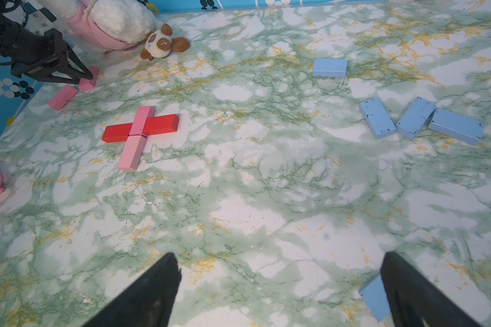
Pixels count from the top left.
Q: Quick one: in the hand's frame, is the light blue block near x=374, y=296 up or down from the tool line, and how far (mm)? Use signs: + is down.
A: 159
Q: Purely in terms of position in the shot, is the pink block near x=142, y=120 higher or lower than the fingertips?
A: higher
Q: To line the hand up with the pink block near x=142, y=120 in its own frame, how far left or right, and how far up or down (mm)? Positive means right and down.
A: -261, 57
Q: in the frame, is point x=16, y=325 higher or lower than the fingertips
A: lower
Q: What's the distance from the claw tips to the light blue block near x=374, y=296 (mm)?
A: 208
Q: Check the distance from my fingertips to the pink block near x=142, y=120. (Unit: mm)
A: 417
